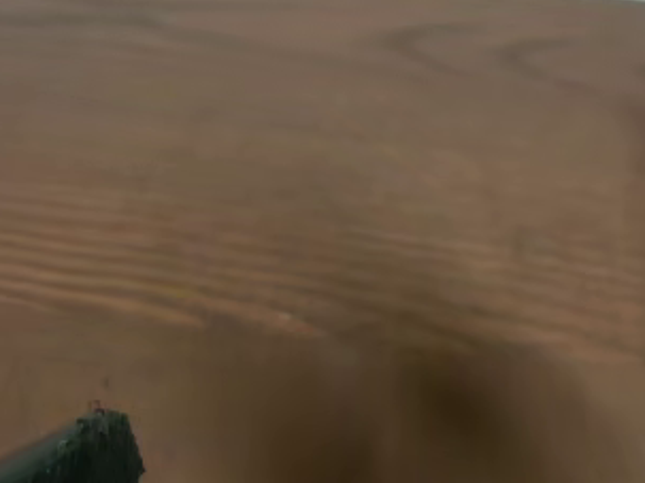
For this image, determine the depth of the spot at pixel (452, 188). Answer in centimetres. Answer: Roughly 41.1 cm.
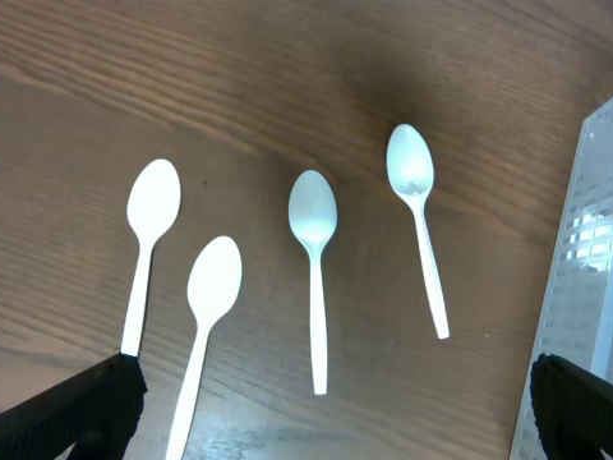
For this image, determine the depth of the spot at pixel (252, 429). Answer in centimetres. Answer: Roughly 29.6 cm.
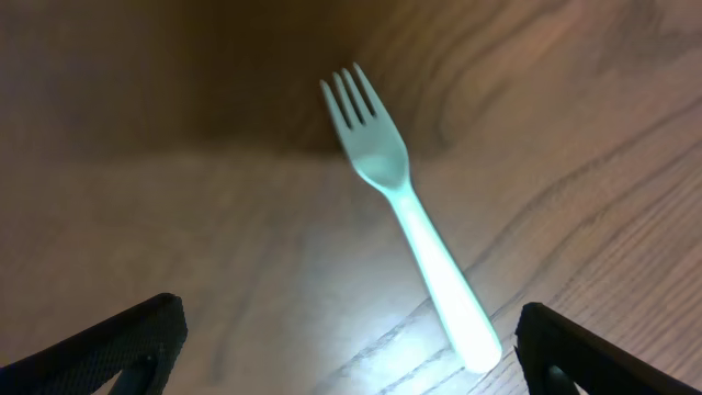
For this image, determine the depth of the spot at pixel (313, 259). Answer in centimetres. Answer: Roughly 17.7 cm.
